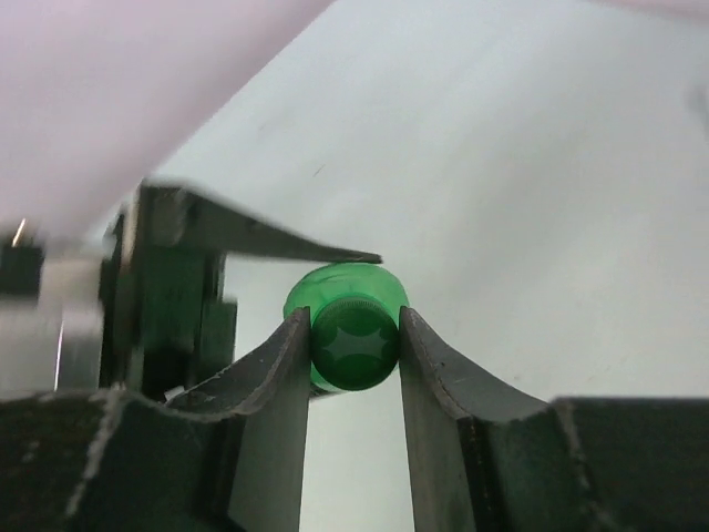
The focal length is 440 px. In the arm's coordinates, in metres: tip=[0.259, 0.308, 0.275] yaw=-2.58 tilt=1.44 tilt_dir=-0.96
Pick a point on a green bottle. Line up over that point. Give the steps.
Green bottle: pixel (356, 299)
Spot straight below the gripper: (355, 317)
Error right in the picture ~ 0.004 m
Error up in the picture ~ 0.001 m
Picture right, in the arm's axes = (cos(yaw), sin(yaw)) = (cos(-2.58), sin(-2.58)) = (-0.846, -0.533)
Picture up, in the arm's axes = (-sin(yaw), cos(yaw)) = (0.533, -0.846)
Move = error right * picture right + error up * picture up = 0.004 * (-0.846, -0.533) + 0.001 * (0.533, -0.846) = (-0.003, -0.003) m
Target = tip + move = (0.259, 0.308) + (-0.003, -0.003) = (0.256, 0.305) m
Distance to move = sqrt((-0.003)**2 + (-0.003)**2) = 0.004 m
Lined up before the move (within 0.02 m)? 0.004 < 0.02, so yes
